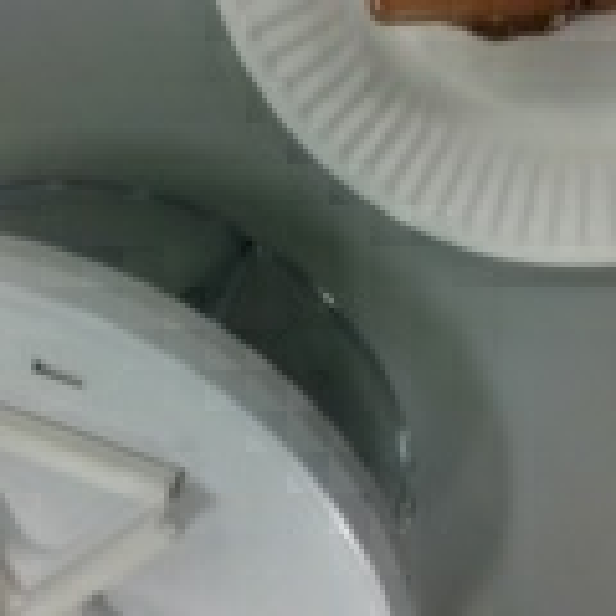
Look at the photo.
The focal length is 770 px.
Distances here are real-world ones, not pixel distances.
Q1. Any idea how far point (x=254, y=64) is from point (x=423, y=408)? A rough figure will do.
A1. 15 cm

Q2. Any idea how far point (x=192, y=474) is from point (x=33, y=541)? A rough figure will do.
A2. 7 cm

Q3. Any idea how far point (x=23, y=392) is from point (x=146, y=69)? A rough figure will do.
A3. 12 cm

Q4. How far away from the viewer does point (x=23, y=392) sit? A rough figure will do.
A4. 24 cm

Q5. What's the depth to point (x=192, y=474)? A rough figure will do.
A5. 24 cm

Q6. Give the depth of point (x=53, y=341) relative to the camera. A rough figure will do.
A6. 22 cm

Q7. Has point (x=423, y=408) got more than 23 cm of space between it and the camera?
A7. yes

